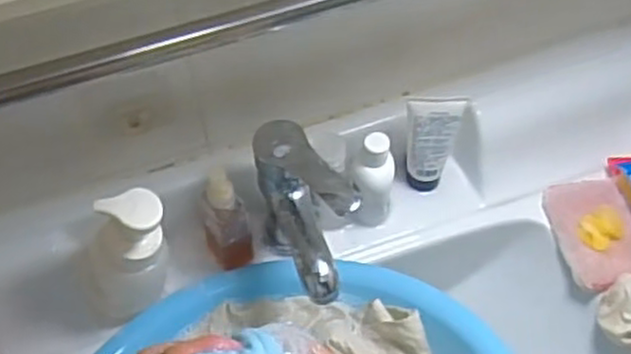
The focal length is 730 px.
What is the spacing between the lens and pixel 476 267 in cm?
77.0

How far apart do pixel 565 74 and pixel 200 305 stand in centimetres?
42.7

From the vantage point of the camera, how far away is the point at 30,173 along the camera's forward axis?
25.22 inches

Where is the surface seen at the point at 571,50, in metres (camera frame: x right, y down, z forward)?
(0.257, -0.127, 0.747)

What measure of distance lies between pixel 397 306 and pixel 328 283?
99 mm

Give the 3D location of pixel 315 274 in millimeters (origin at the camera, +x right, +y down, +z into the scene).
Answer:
(-1, 76, 564)

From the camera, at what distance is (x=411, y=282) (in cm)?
63.1

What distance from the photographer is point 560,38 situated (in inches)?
29.01

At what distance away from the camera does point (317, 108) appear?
0.69 metres

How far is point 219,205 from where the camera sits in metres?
0.61

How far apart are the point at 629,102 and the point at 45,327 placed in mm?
609

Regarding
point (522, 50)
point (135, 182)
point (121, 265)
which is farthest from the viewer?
point (522, 50)

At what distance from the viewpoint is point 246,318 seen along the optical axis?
661 mm

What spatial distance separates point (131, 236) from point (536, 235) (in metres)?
0.39

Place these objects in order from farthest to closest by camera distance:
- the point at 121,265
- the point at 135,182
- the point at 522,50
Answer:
the point at 522,50 > the point at 135,182 > the point at 121,265

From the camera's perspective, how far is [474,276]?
2.529ft

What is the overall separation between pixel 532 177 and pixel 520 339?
16.4 cm

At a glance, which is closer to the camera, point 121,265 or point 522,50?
point 121,265

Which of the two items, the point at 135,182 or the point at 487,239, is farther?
the point at 487,239

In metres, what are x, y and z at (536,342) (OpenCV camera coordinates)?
(0.219, 0.164, 0.729)

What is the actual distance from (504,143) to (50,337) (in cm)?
47.2

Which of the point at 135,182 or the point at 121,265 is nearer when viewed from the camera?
the point at 121,265

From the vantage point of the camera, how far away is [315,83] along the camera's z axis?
68.4cm
